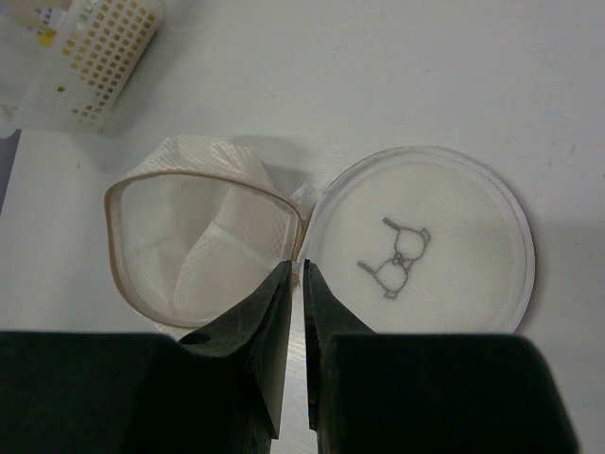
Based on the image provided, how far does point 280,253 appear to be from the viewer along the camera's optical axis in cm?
29.9

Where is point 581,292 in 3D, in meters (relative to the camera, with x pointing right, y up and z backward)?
(0.154, -0.038, -0.208)

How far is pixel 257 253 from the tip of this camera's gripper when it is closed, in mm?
146

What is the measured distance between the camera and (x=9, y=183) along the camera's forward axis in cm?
63.4

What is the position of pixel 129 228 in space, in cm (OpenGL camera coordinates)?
(-16.2, -0.3, -33.3)

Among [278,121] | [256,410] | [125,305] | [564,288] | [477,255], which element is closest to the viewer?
[256,410]

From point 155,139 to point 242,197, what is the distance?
0.21 meters

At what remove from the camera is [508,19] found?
0.832ft

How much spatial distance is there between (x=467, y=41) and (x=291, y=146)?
0.16 metres

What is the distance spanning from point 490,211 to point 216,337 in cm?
21.4

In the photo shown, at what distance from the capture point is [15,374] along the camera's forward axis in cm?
3.2

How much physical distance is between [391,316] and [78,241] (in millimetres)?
433

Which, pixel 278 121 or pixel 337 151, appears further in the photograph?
pixel 278 121

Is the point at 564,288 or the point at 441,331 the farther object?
the point at 441,331

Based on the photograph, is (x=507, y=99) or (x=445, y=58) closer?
(x=507, y=99)

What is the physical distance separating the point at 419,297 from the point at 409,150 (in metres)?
0.11

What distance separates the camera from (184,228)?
339 mm

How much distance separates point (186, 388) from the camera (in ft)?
0.15

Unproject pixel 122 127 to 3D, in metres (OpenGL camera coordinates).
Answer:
(-0.244, 0.127, -0.479)

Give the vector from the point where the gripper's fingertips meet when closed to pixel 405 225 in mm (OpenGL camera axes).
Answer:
(73, 18, -117)

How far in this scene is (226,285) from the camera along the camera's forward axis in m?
0.30

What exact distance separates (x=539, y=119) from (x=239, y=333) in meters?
0.24

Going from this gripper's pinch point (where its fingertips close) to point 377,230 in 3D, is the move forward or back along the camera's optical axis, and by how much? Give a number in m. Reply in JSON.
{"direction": "forward", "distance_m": 0.127}

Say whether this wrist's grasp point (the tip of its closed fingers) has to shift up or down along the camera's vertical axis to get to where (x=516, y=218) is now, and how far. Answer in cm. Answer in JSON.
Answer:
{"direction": "up", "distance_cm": 2.3}

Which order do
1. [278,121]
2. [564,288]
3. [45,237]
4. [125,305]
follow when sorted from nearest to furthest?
[564,288] → [278,121] → [125,305] → [45,237]

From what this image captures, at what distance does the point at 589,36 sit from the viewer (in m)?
0.23

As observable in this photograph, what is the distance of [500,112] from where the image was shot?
0.808 ft
